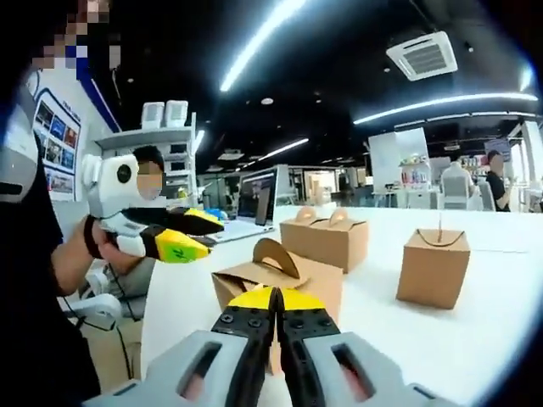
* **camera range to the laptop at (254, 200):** 83 cm
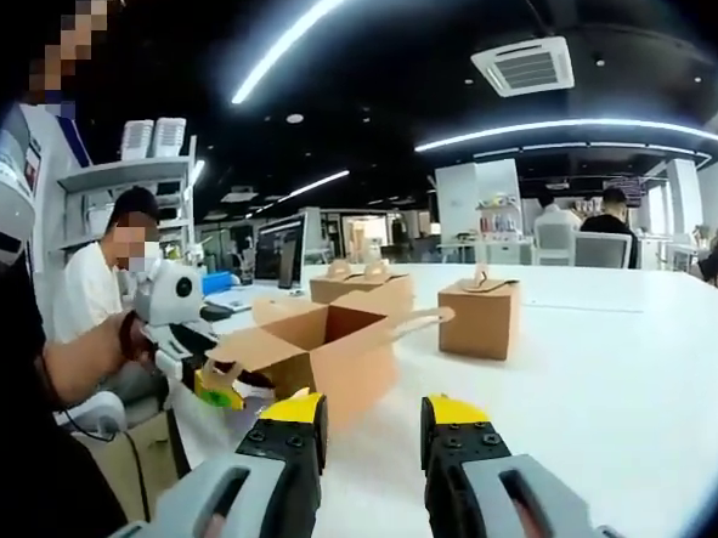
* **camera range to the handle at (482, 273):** 32 cm
